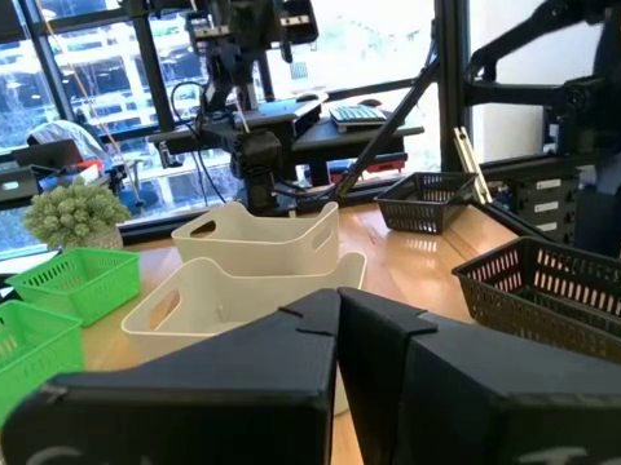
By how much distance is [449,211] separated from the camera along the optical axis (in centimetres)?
68.3

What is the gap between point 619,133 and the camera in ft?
2.682

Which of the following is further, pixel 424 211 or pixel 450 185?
pixel 450 185

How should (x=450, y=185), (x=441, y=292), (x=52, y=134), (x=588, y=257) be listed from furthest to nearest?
(x=52, y=134)
(x=450, y=185)
(x=441, y=292)
(x=588, y=257)

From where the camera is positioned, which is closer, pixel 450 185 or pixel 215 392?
pixel 215 392

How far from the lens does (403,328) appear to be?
6.8cm

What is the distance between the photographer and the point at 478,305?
430 mm

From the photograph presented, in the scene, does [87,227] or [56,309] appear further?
[87,227]

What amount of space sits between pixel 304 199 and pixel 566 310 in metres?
0.555

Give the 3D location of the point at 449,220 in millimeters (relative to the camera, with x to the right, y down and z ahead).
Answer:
(228, -20, 696)

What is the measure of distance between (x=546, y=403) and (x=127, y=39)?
11.511 feet

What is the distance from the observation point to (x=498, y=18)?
271.4 centimetres

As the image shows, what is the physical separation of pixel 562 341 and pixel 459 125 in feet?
1.834

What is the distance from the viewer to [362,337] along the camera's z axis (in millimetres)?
81

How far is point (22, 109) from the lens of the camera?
9.836ft

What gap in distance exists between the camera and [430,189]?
824 mm

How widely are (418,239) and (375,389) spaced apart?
616 millimetres

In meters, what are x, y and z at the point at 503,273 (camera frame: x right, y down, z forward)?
(0.220, 0.047, 0.480)

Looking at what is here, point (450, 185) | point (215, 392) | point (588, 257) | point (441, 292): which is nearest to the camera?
point (215, 392)

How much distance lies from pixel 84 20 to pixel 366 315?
11.753 ft

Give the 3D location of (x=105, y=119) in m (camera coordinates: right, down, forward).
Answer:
(-1.555, -0.856, 3.119)

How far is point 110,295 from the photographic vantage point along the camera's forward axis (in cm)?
60.6
